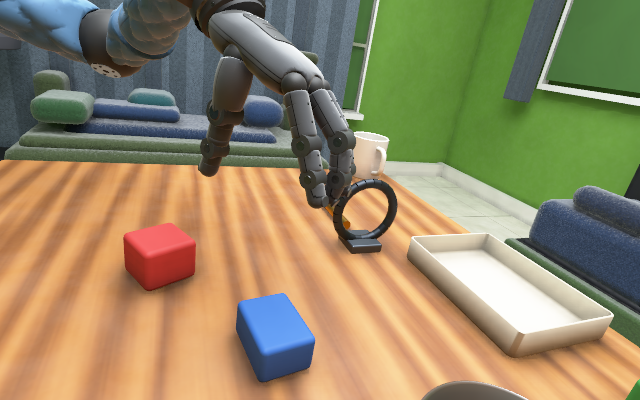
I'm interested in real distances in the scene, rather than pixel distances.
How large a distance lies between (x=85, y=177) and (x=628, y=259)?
6.123ft

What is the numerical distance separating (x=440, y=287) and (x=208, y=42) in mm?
2393

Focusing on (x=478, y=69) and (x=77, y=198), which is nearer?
(x=77, y=198)

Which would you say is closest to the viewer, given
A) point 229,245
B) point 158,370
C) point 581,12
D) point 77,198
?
point 158,370

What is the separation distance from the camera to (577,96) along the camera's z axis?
2.557 meters

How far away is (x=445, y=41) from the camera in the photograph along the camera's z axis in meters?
3.250

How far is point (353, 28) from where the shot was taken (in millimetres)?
2684

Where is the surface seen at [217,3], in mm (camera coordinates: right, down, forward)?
(-81, -156, 294)

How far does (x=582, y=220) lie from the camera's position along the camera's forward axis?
5.454 feet

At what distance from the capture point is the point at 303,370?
326 millimetres

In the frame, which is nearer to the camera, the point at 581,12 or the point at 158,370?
the point at 158,370

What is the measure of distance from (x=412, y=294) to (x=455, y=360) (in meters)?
0.105

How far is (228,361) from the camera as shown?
0.323m

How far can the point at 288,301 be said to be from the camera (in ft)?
1.164

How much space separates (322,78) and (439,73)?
3.405 metres

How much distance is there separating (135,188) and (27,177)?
167mm

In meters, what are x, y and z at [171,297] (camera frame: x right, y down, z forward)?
(-0.156, 0.102, 0.389)

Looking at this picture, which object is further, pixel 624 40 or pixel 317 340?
pixel 624 40

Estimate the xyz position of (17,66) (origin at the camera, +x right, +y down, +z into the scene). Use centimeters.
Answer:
(-171.7, -75.8, 210.4)

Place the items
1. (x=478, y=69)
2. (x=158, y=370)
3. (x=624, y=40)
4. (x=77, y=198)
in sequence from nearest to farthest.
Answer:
(x=158, y=370) → (x=77, y=198) → (x=624, y=40) → (x=478, y=69)

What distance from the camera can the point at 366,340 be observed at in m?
0.373

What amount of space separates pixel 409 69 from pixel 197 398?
3338 millimetres

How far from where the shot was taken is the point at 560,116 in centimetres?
266.8
